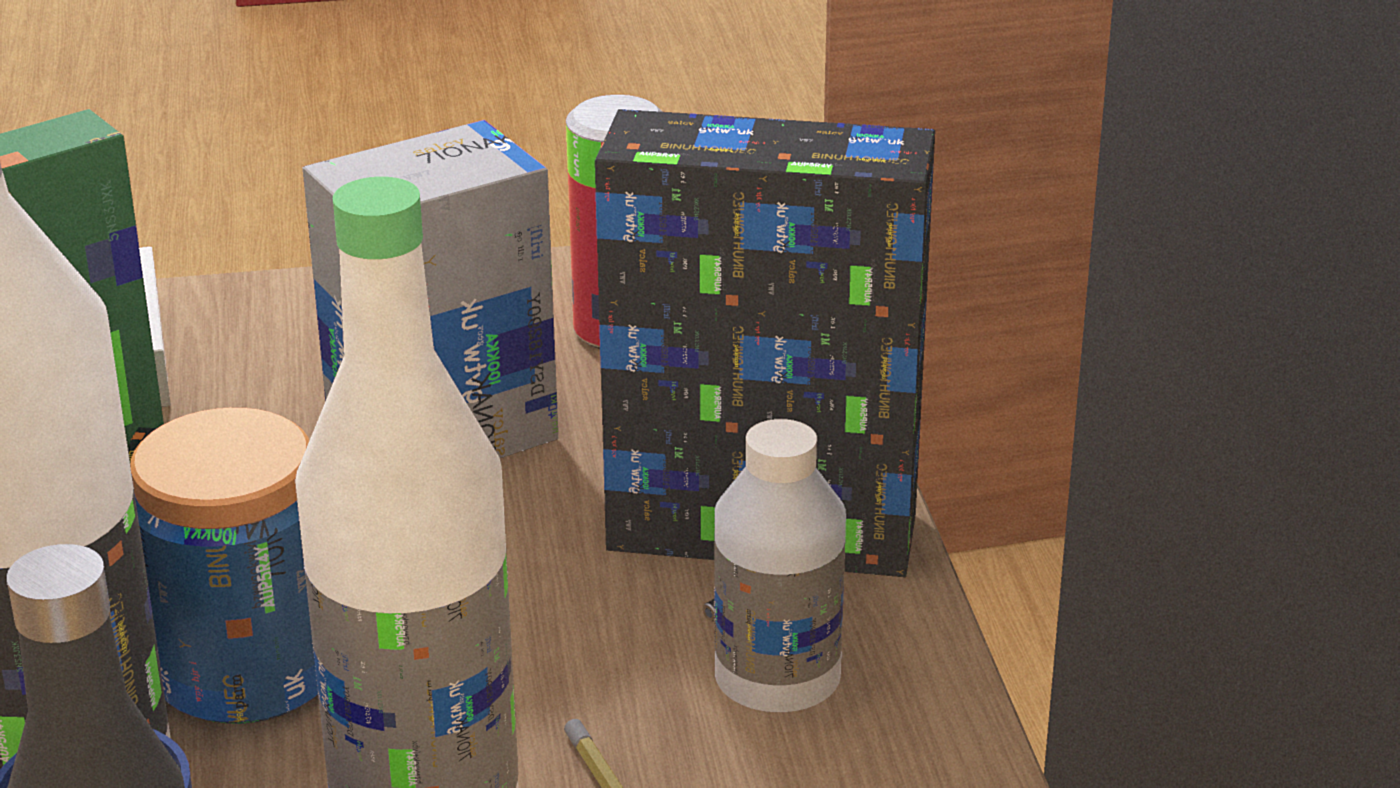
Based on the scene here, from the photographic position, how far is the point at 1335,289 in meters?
1.16

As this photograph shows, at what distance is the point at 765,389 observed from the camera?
3.697 feet

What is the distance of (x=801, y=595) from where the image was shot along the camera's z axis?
3.451 feet

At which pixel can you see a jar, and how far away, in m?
(226, 563), 1.026 m

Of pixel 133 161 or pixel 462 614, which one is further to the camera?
pixel 133 161

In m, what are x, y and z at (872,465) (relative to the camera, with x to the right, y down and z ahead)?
(0.080, 0.033, 1.139)

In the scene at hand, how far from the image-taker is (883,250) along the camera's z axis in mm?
1080

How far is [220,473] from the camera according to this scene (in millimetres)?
1032

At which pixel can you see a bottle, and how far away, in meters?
[403,533], 0.878 meters

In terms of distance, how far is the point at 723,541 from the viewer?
1.05 m

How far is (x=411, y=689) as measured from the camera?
91.4 centimetres

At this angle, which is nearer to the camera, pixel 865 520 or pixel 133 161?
pixel 865 520

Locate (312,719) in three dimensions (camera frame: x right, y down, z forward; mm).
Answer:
(-171, 143, 1080)

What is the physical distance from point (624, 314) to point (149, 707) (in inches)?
11.03

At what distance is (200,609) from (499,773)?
165 millimetres

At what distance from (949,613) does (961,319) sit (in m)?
1.47

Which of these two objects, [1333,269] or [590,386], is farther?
[590,386]

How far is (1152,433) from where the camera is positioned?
4.736 ft

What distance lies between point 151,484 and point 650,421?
0.24 metres
